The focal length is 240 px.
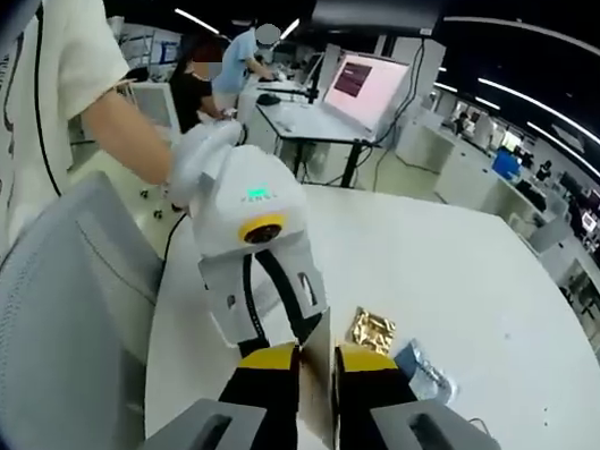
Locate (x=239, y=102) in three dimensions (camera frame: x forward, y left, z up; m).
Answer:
(1.668, 0.481, 0.958)

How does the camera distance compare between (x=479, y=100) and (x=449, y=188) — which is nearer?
(x=449, y=188)

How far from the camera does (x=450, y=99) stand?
398.2 centimetres

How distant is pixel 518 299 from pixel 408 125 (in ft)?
11.077

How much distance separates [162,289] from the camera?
288 mm

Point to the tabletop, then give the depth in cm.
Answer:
[470, 273], 44.5 cm

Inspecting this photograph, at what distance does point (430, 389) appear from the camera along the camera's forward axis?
22.6 cm

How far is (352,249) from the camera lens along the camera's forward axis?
433mm

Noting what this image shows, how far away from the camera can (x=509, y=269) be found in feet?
1.639

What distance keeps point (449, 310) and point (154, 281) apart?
0.492 metres

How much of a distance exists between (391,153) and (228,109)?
8.745 feet

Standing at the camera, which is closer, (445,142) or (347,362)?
(347,362)

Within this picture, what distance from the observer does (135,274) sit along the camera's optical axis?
28.2 cm

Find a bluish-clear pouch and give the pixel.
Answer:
(424,372)

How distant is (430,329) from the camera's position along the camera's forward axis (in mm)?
313

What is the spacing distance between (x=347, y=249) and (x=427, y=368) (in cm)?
24.9

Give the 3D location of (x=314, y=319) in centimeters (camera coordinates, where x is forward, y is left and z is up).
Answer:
(17.1, -1.0, -7.1)

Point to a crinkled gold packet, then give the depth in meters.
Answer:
(372, 330), 0.299 meters

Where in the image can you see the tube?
(320, 392)

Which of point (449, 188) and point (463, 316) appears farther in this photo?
point (449, 188)

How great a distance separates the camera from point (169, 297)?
282 mm
